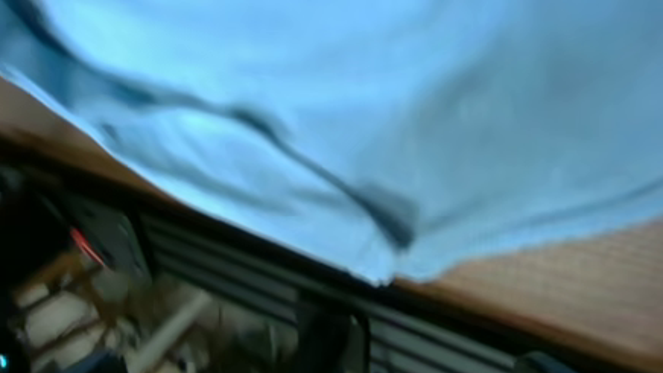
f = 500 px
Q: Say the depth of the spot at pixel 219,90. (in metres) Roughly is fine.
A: 0.25m.
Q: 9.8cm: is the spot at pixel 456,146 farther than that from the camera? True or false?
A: True.
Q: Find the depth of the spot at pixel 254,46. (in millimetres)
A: 221mm.
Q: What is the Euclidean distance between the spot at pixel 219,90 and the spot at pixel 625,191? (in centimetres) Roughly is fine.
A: 18cm.
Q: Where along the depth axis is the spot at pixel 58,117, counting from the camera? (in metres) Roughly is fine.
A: 0.36m.
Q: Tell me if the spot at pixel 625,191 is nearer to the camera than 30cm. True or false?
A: True.
